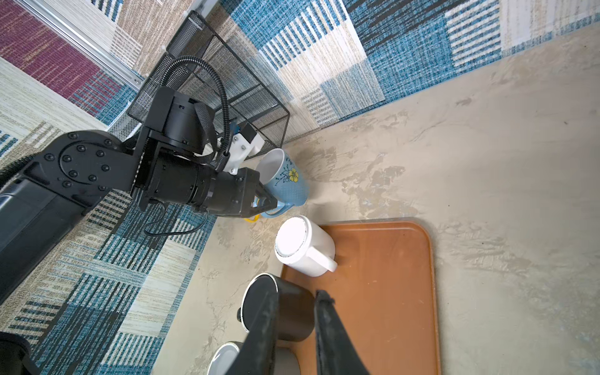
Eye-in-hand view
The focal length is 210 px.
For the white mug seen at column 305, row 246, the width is 0.078 m.
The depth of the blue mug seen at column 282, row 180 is 0.383 m.
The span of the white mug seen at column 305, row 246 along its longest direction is 0.116 m.
